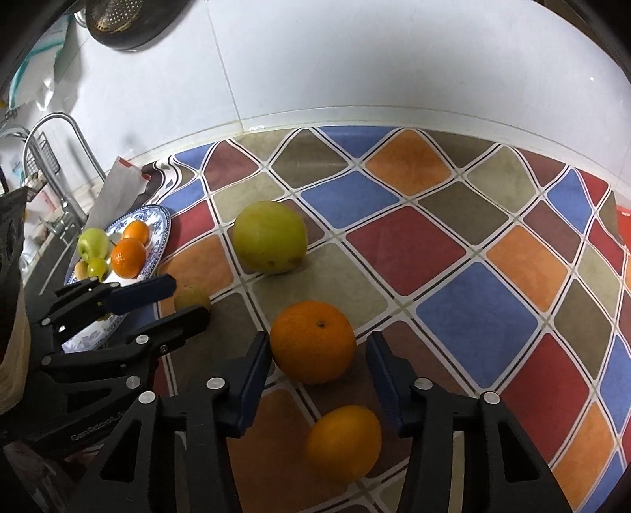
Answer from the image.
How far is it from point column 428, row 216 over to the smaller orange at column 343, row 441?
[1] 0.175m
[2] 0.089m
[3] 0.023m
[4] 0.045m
[1]
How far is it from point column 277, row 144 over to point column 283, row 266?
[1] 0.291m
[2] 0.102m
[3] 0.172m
[3]
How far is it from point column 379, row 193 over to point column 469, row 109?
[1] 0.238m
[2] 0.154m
[2]
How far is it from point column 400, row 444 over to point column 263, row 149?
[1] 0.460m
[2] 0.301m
[2]
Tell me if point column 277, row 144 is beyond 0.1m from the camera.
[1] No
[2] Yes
[2]
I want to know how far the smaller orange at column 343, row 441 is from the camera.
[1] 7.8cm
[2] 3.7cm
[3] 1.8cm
[1]
